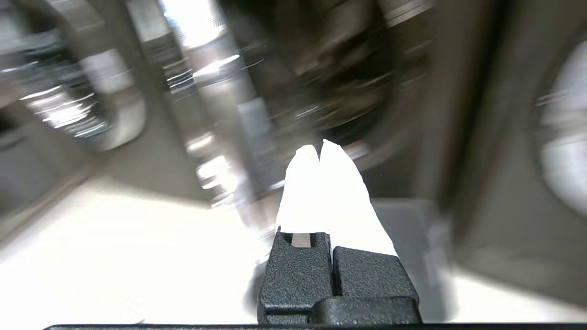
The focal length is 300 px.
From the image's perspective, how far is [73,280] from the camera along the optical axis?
101.0 centimetres

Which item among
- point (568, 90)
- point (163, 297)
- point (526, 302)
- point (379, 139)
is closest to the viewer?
point (568, 90)

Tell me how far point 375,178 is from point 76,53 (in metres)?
0.84

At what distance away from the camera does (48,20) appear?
0.75m

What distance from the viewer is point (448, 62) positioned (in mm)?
492

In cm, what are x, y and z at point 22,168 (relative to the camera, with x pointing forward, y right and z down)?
(123.7, -113.6, 1.6)

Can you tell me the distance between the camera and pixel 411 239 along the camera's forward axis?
70.2 centimetres

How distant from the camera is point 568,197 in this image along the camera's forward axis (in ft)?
1.74

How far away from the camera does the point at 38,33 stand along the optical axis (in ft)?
2.63

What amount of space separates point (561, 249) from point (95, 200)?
1.59 meters

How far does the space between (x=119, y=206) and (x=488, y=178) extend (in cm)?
131.5

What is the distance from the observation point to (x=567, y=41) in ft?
1.29

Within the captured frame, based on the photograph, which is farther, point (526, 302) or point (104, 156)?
point (104, 156)

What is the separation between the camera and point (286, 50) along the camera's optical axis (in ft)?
1.95

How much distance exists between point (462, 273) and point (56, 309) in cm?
123.2

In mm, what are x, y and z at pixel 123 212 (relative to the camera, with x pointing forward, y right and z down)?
(1220, -702, 196)

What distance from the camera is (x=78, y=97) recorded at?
0.93m

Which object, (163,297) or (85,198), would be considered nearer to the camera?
(163,297)

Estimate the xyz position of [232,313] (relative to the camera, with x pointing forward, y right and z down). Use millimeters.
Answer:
(838, -175, 419)

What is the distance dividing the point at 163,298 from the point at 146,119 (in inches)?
21.49

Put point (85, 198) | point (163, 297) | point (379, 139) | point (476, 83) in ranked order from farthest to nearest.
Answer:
point (85, 198) > point (163, 297) > point (379, 139) > point (476, 83)

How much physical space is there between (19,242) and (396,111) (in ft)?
4.95

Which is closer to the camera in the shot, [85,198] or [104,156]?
[104,156]
